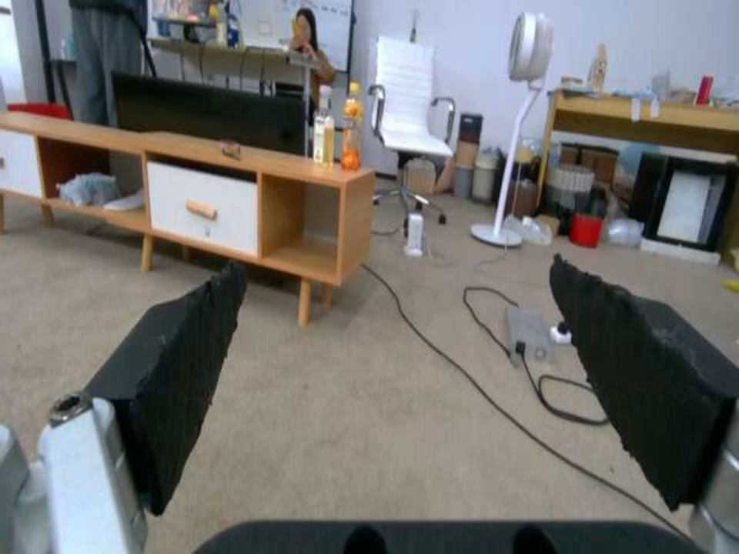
Along the camera's viewing axis, the spot at pixel (346, 295) is 4.8 feet out.
The distance from the camera to the spot at pixel (25, 327) is 3.5 feet.
The estimated depth of the spot at pixel (595, 141) from the camera is 11.3 feet.
Looking through the camera, the spot at pixel (647, 68) is about 10.7 feet away.
From where the picture was taken, the spot at pixel (659, 121) is about 8.9 feet away.
The spot at pixel (647, 68) and the spot at pixel (346, 295) are 11.2 feet apart.
Comparing the spot at pixel (520, 215) and the spot at pixel (473, 202), the more distant object is the spot at pixel (473, 202).
